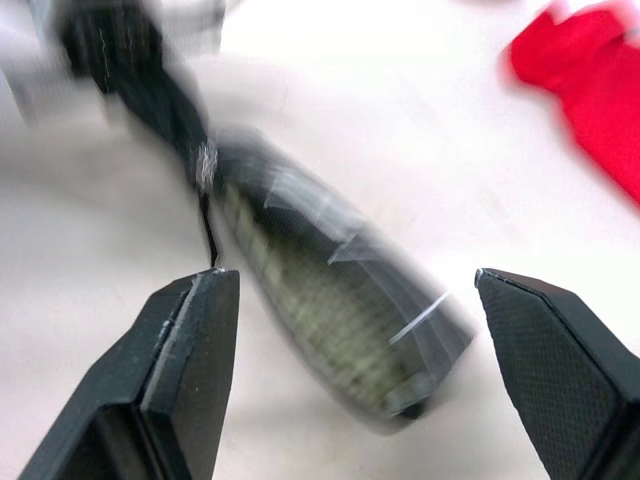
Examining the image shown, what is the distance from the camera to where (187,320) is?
0.225 feet

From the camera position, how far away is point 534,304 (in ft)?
0.251

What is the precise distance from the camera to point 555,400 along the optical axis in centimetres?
7.0

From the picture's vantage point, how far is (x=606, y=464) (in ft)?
0.201

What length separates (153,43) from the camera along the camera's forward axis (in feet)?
0.736

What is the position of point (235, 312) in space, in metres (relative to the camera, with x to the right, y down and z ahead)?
(-0.020, 0.018, 0.099)

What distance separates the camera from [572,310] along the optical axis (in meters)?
0.072

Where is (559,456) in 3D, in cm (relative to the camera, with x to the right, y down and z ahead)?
(4.4, 3.9, 7.0)

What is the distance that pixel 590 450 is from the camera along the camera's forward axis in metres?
0.063

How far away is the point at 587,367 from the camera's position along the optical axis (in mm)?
63

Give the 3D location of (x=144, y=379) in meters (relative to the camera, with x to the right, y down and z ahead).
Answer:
(-0.025, 0.021, 0.058)

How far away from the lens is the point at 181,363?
0.201 ft
